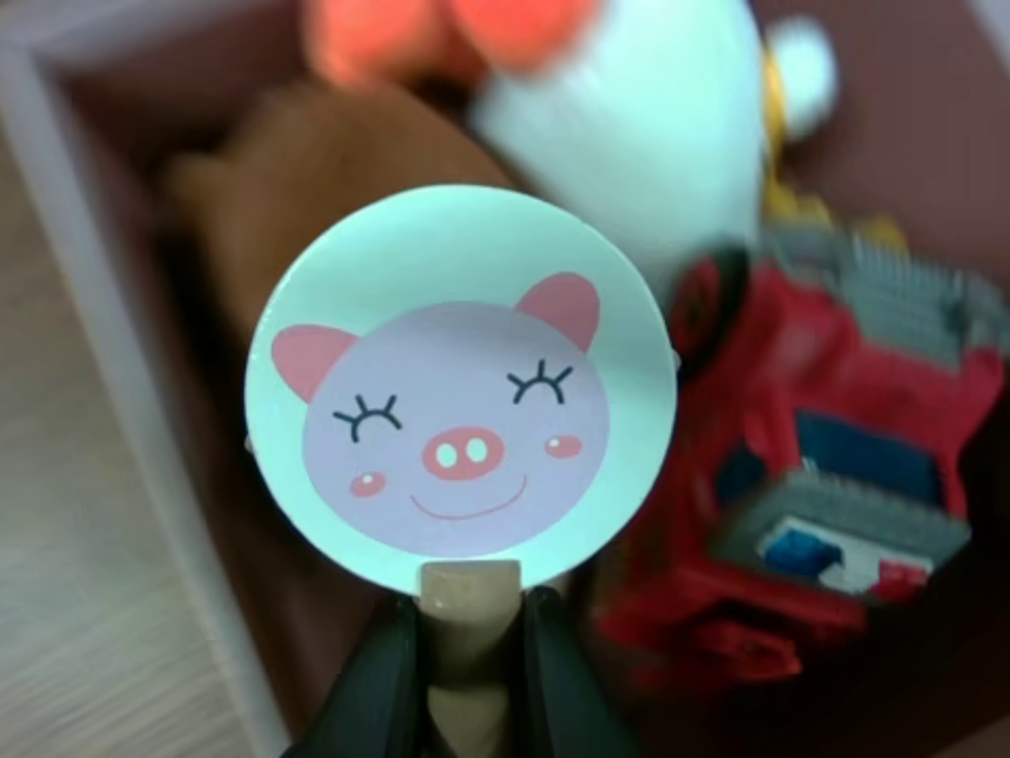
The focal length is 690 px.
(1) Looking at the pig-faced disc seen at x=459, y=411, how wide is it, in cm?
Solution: The breadth of the pig-faced disc seen at x=459, y=411 is about 5.3 centimeters.
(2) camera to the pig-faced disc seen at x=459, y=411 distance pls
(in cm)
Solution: The distance between the camera and the pig-faced disc seen at x=459, y=411 comes out to 8.3 centimeters.
